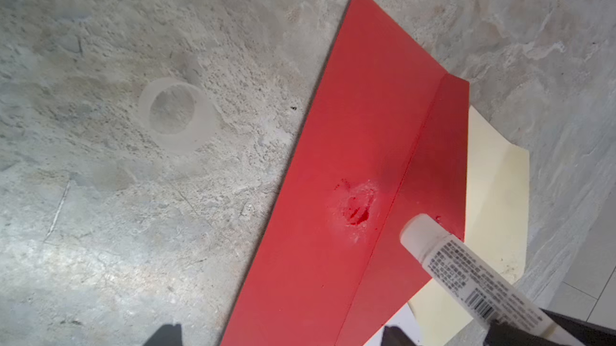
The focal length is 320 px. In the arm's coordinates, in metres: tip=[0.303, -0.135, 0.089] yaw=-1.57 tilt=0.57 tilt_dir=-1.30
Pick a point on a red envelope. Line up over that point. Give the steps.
Red envelope: pixel (379, 160)
Spot straight below the gripper: (191, 217)
Error right in the image ≈ 0.133 m
Error up in the image ≈ 0.005 m
Image right, in the arm's axes = (cos(yaw), sin(yaw)) = (cos(-1.57), sin(-1.57)) = (0.001, -1.000)
Image up, in the arm's axes = (-sin(yaw), cos(yaw)) = (1.000, 0.001)
Move = error right × image right + error up × image up = 0.133 × (0.001, -1.000) + 0.005 × (1.000, 0.001) = (0.005, -0.133) m
New position = tip + move = (0.303, -0.135) + (0.005, -0.133) = (0.308, -0.268) m
Length of the move = √(0.005² + (-0.133)²) = 0.133 m
Lined up to begin with (within 0.02 m)? 0.133 ≥ 0.02, so no
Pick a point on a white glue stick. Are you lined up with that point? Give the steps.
White glue stick: pixel (473, 283)
Spot straight below the gripper: (191, 217)
Error right in the image ≈ 0.118 m
Error up in the image ≈ -0.031 m
Image right, in the arm's axes = (cos(yaw), sin(yaw)) = (cos(-1.57), sin(-1.57)) = (0.001, -1.000)
Image up, in the arm's axes = (-sin(yaw), cos(yaw)) = (1.000, 0.001)
Move = error right × image right + error up × image up = 0.118 × (0.001, -1.000) + (-0.031) × (1.000, 0.001) = (-0.031, -0.118) m
New position = tip + move = (0.303, -0.135) + (-0.031, -0.118) = (0.272, -0.253) m
Length of the move = √((-0.031)² + (-0.118)²) = 0.122 m
Lined up (within 0.02 m)? 0.122 ≥ 0.02, so no
